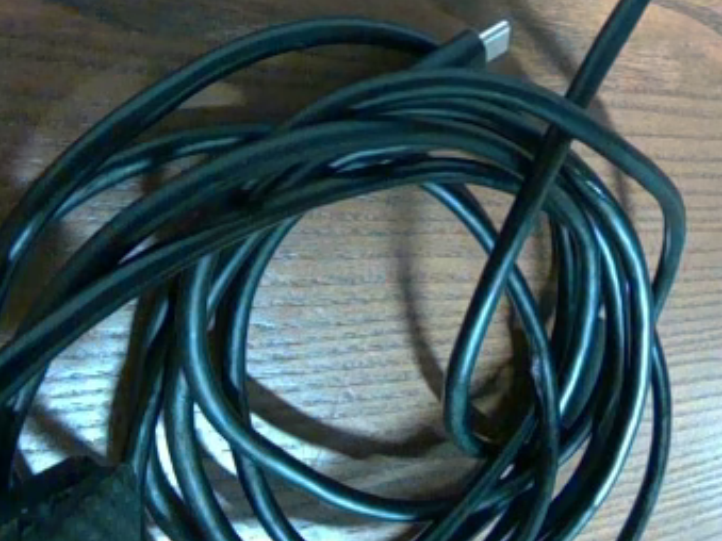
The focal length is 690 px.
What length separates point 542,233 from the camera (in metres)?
0.157

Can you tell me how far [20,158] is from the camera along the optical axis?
0.376ft

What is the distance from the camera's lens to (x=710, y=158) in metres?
0.173

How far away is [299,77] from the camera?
0.127 m

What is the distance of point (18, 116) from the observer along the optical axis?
0.113 metres

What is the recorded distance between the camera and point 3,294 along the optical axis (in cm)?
11.1

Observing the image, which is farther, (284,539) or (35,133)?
(284,539)

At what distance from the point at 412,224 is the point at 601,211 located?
0.127 ft

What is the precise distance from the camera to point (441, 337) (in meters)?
0.153

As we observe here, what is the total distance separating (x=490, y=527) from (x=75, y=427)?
0.297 feet

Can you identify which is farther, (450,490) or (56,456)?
(450,490)

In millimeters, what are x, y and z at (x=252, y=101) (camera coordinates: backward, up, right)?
(-125, 30, -19)

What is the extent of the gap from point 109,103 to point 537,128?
72 mm

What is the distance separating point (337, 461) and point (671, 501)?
0.374 feet

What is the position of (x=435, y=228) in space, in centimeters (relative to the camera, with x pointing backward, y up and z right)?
(-14.6, 0.9, 1.6)

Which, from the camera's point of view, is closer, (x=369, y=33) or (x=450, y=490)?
(x=369, y=33)

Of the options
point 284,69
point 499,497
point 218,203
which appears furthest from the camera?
point 499,497

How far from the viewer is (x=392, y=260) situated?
0.472 ft

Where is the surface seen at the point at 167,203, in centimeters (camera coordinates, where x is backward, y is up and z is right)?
(-10.0, 0.9, -2.6)

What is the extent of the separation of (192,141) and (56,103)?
0.021 metres

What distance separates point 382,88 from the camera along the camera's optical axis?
0.357ft

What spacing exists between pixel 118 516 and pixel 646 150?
138 mm

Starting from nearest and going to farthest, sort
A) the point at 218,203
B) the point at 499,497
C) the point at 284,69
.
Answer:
the point at 218,203 < the point at 284,69 < the point at 499,497
